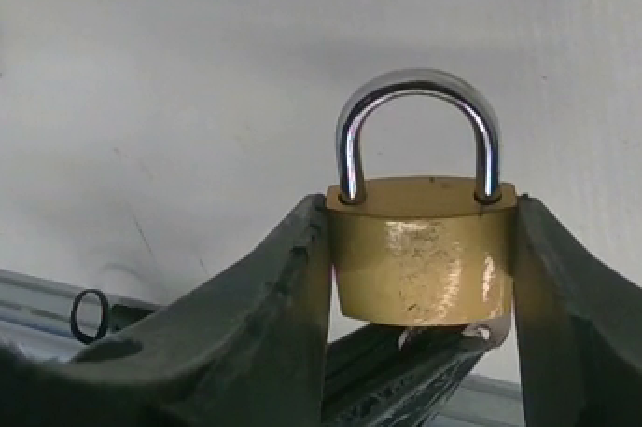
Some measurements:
For the small brass padlock, the width is 38 mm.
